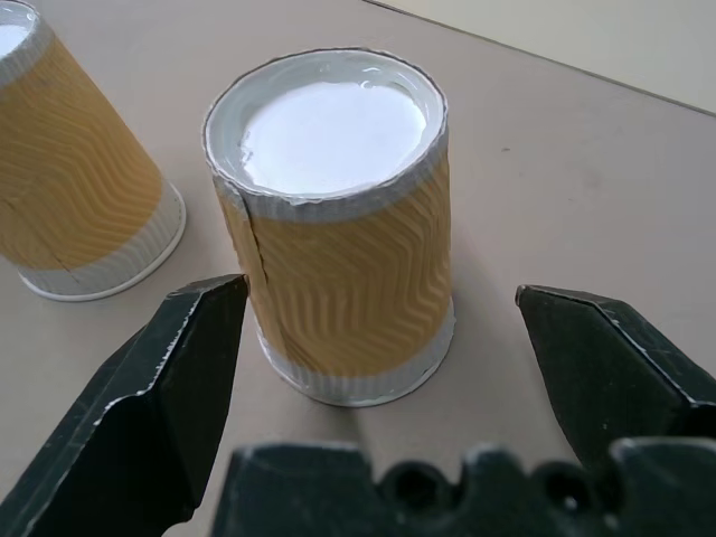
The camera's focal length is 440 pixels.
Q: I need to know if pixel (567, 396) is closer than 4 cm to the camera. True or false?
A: false
